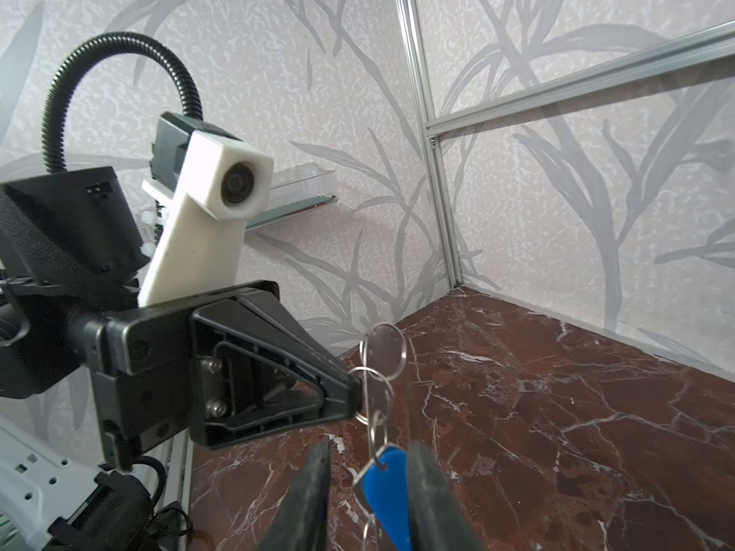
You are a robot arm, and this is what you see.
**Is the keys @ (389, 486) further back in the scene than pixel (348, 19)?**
No

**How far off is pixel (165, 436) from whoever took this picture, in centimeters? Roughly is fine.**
15 centimeters

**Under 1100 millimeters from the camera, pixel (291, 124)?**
Yes

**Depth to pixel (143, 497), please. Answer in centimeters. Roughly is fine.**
36 centimeters

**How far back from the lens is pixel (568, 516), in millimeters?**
331 millimeters

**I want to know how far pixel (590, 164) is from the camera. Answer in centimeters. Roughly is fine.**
51 centimeters

